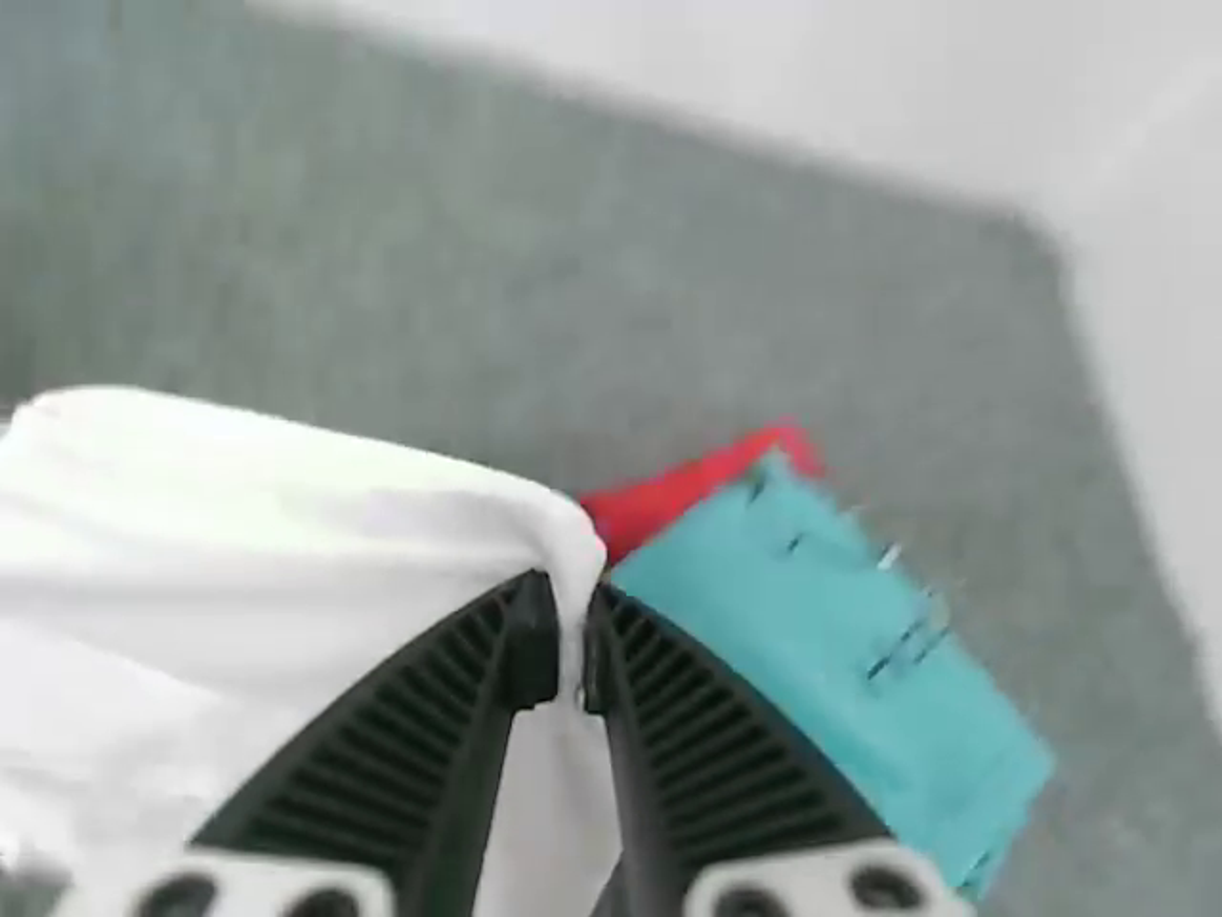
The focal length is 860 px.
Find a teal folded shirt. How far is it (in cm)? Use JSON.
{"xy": [841, 633], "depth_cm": 32.6}
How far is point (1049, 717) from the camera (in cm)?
43.1
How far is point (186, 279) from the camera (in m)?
0.367
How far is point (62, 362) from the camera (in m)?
0.333
